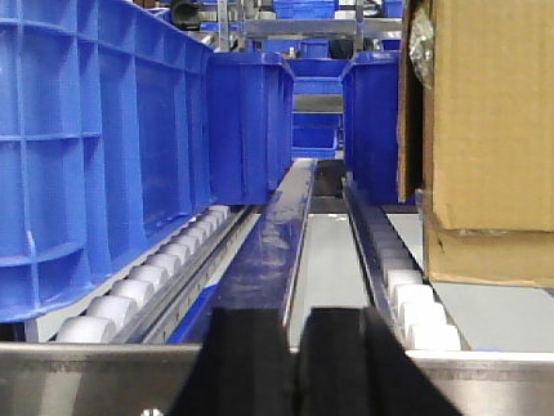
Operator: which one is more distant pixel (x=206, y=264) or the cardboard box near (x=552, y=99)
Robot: pixel (x=206, y=264)
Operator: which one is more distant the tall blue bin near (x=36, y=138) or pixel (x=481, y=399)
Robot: the tall blue bin near (x=36, y=138)
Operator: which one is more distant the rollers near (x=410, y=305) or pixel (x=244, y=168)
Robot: pixel (x=244, y=168)
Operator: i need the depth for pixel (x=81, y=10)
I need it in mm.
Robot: 313 mm
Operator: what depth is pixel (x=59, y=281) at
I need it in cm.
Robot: 30.7 cm
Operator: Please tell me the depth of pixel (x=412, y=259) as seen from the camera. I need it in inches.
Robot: 18.0 in
